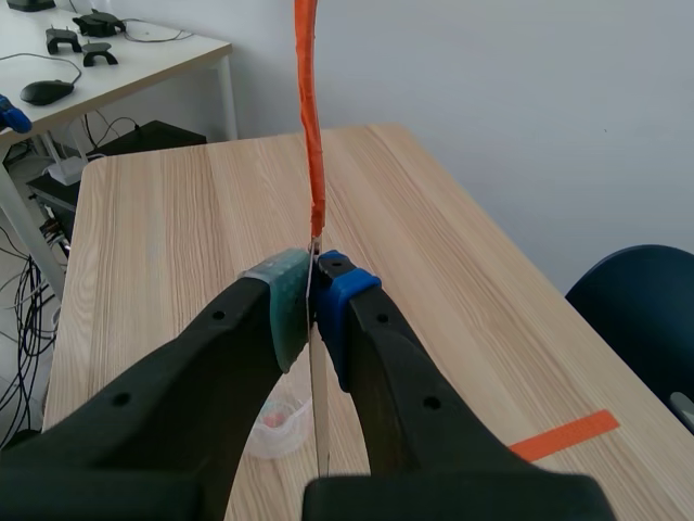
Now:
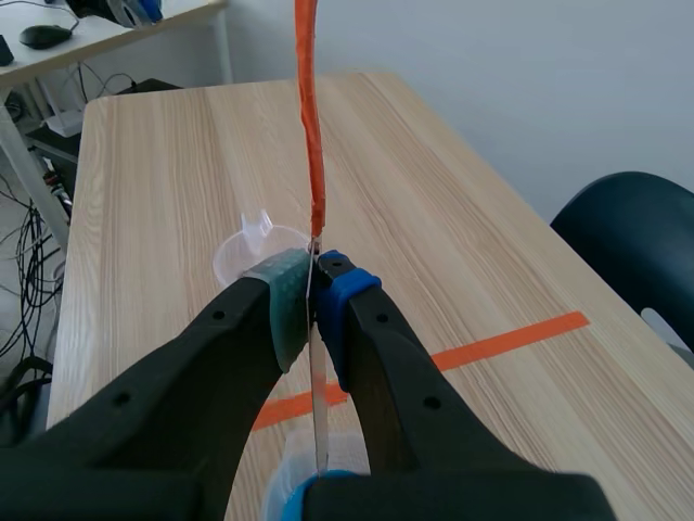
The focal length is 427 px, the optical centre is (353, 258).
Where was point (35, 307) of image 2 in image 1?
[32, 356]
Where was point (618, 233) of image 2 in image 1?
[643, 310]
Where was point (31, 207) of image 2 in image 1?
[30, 259]
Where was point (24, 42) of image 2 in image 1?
[25, 99]
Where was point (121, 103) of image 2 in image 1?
[120, 164]
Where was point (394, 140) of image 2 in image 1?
[401, 202]
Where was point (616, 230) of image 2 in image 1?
[641, 306]
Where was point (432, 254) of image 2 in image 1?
[443, 340]
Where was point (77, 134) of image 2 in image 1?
[78, 182]
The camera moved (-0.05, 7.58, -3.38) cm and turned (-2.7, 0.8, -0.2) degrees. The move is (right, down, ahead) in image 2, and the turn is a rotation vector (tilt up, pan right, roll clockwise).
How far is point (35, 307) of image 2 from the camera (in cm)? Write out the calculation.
Same point in image 1: (32, 356)
Lens distortion: too large to triangulate
Depth ≈ 125.0 cm
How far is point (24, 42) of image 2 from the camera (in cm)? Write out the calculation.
Same point in image 1: (25, 99)
Lens distortion: small
Corrected for the turn = (25, 99) rotated by (2.7, -0.8, 0.2) degrees = (10, 73)
Disparity in y = 73 − 42 = 31 px
Pixels from centre = 73 − 258 = -185 px
Depth = (focal length × move down − pixels from centre × move ahead) ÷ disparity = (427 × 7.58 − (-185) × (-3.38)) ÷ 31 = (3236.66 − 625.3) ÷ 31 = 2611.36 ÷ 31 = 84.2 cm
